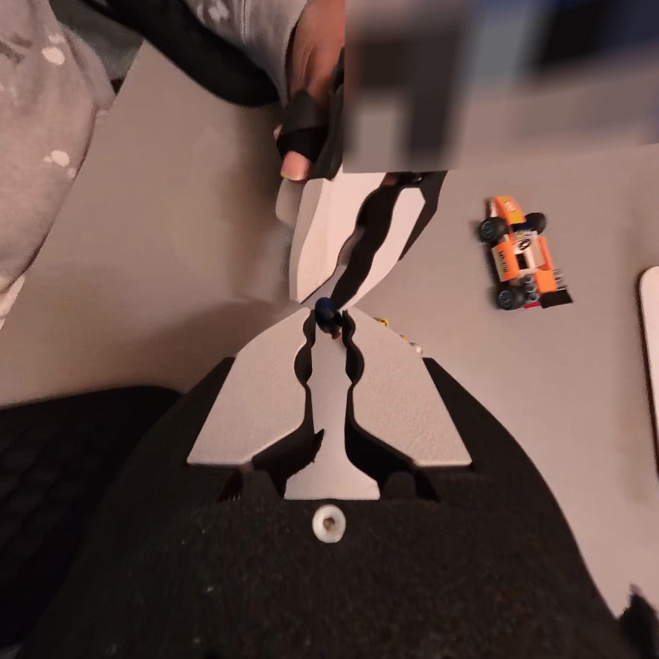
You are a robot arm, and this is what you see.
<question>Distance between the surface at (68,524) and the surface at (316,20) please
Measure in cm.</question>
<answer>~31 centimetres</answer>
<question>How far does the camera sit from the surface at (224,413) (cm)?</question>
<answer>I'd estimate 7 centimetres.</answer>
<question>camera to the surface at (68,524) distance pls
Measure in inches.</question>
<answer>Maybe 6 inches.</answer>
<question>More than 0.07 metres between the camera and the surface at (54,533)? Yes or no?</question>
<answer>Yes</answer>
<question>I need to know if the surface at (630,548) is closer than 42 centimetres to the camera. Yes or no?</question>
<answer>Yes</answer>
